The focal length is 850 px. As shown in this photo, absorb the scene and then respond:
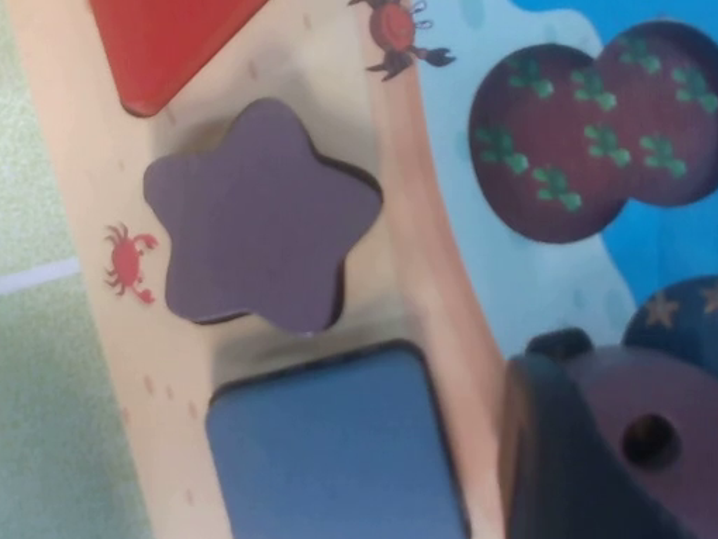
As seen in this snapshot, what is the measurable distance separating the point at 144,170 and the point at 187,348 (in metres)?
0.028

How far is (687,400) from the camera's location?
0.118 metres

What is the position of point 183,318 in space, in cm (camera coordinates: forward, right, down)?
(12.5, -2.6, 0.7)

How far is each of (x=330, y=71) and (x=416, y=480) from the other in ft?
0.205

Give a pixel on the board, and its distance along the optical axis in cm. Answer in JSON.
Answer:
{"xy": [428, 178], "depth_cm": 12.9}

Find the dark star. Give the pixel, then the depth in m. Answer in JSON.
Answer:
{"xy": [256, 224], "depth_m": 0.122}

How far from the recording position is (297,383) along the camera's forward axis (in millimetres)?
126

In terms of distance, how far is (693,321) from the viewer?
128 mm

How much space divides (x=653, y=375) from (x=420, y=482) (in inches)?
1.43

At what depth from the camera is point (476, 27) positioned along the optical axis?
128mm

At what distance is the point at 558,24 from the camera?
12.8cm

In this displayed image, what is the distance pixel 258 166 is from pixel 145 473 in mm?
51

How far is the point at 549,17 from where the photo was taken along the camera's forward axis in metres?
0.128

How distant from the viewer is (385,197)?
0.129 meters

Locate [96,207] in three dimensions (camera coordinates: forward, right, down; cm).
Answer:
(13.0, -4.0, -1.0)

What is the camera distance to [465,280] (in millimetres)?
130
